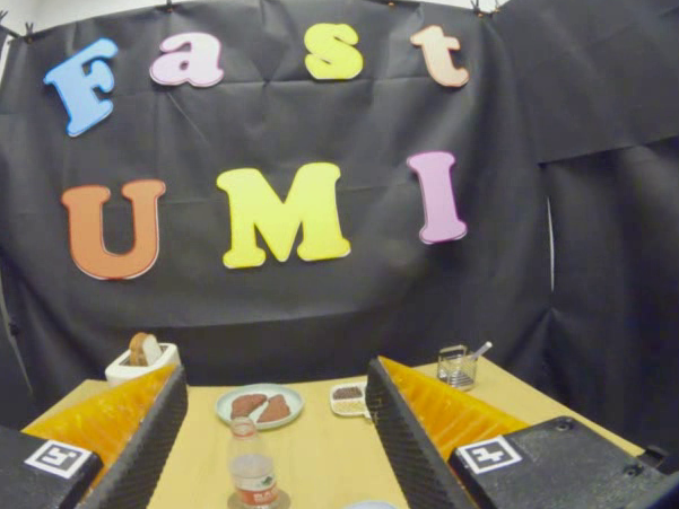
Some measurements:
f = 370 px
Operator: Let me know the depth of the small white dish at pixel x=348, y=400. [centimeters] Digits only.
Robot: 79.2
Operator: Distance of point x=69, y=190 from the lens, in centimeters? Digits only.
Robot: 84.1
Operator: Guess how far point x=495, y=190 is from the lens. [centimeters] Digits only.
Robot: 113.6
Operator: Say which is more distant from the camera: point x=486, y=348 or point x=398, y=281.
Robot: point x=398, y=281
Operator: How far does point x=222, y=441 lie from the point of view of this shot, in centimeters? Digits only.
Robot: 62.1
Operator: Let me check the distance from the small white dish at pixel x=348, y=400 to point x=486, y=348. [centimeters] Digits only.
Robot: 33.5
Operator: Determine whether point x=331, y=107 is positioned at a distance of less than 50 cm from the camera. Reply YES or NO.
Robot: NO.
